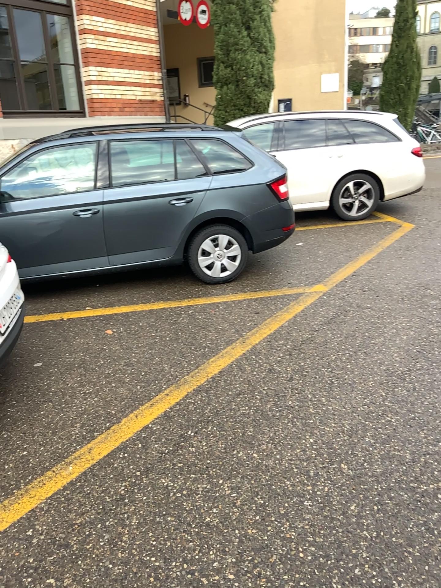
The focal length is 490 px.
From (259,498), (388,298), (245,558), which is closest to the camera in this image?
(245,558)

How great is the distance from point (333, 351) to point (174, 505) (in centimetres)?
166

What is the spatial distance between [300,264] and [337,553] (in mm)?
3294

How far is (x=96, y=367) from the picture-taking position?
3262 mm

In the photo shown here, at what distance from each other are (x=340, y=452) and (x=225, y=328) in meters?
1.58

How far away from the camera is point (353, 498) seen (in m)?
2.07

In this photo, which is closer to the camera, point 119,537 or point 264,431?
point 119,537

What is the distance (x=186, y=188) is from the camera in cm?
446

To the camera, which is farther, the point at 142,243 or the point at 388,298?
the point at 142,243

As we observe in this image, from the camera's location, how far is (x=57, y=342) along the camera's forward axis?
364 centimetres

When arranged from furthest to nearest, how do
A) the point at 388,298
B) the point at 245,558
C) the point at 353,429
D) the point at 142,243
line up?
the point at 142,243, the point at 388,298, the point at 353,429, the point at 245,558

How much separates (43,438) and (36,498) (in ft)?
1.49

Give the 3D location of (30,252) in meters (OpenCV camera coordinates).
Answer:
(-1.65, -0.30, 4.26)

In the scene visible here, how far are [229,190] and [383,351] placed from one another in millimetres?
2053

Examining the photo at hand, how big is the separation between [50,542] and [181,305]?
8.06 feet

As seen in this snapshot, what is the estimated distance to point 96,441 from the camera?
2.51 metres

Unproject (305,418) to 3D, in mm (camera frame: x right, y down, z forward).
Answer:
(463, 704, 2635)

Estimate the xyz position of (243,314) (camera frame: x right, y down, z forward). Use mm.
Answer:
(195, 221, 3986)

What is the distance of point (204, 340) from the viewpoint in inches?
141

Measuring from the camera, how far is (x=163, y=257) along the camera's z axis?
14.8ft

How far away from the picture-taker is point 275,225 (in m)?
4.81

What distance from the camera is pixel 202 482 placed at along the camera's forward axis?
2.20m

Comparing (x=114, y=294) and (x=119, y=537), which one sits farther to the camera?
(x=114, y=294)
